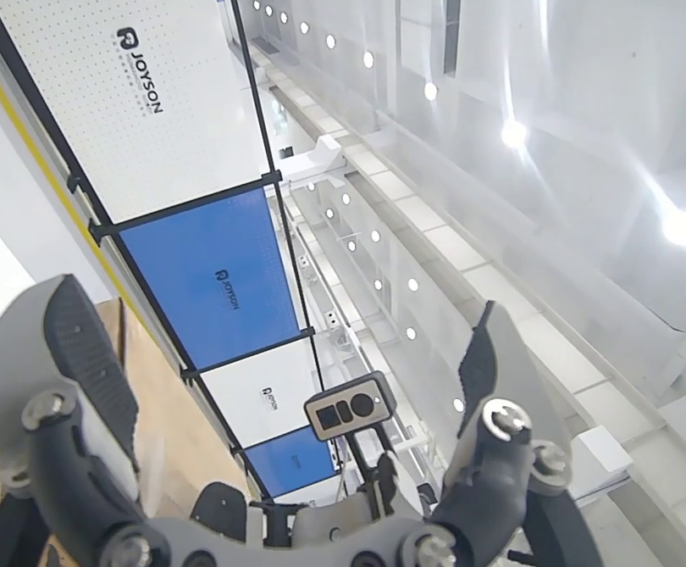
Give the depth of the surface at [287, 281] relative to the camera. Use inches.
117.2 inches
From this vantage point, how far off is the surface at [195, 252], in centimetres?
252.5 centimetres
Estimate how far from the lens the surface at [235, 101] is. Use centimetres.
205.8 centimetres
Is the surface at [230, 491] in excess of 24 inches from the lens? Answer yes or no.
no
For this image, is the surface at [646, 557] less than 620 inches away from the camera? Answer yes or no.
yes
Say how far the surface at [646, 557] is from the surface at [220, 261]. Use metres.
8.203 metres
